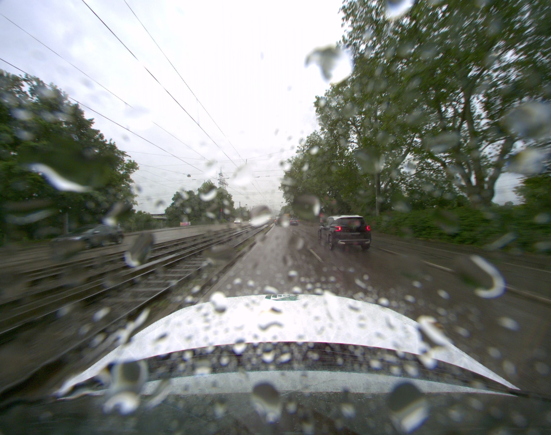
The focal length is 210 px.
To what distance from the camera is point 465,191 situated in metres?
12.2

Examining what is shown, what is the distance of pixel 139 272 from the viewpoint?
696 cm

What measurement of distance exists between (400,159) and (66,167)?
90.7 feet

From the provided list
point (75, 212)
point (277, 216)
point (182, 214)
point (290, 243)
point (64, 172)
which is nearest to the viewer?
point (290, 243)

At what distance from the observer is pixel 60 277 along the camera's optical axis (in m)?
6.73

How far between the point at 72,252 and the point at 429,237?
2061cm

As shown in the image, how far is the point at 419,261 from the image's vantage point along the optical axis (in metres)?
6.70

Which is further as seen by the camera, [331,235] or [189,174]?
[189,174]

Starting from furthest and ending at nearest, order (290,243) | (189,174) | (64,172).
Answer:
(189,174)
(64,172)
(290,243)

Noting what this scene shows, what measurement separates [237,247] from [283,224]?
27.9m

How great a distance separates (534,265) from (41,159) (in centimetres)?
3052

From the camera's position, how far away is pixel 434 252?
7733 millimetres

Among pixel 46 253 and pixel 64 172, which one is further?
pixel 64 172

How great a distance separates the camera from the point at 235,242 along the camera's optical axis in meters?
14.6

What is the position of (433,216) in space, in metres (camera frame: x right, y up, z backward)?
(8.70, -0.04, -11.63)

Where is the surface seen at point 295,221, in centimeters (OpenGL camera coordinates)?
(313, -88, -3945)

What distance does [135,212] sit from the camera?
39.7 m

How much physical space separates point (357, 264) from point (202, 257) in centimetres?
686

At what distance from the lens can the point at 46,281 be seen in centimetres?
631

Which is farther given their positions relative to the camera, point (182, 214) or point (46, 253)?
point (182, 214)

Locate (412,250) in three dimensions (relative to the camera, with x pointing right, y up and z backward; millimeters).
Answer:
(5398, -1375, -8385)

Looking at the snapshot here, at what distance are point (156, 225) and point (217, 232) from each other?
17840 millimetres

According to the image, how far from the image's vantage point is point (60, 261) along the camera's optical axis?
920 cm
